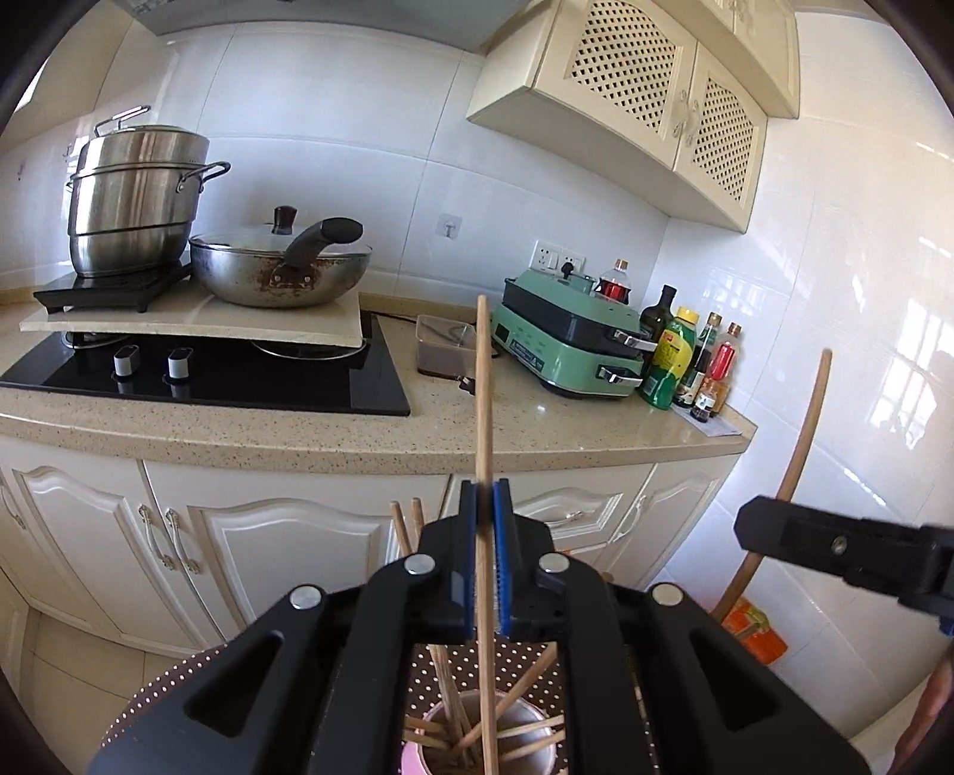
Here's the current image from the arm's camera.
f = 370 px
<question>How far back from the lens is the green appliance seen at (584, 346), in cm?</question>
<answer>61.7</answer>
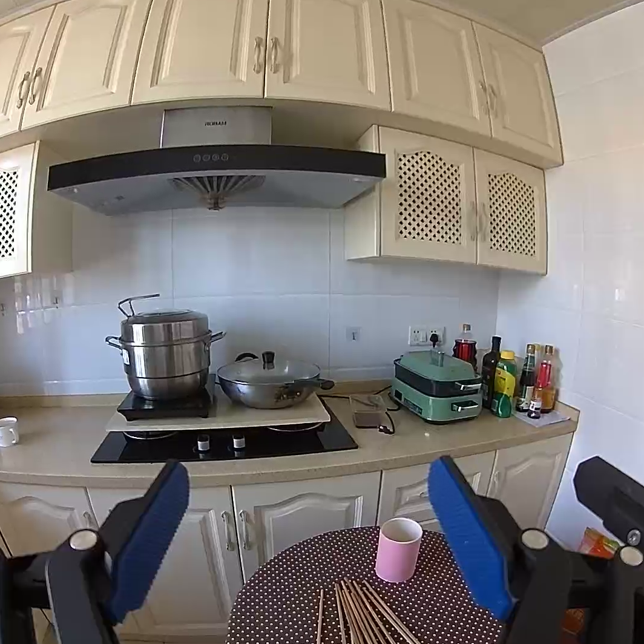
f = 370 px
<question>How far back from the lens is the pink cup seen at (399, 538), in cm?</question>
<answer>65.6</answer>
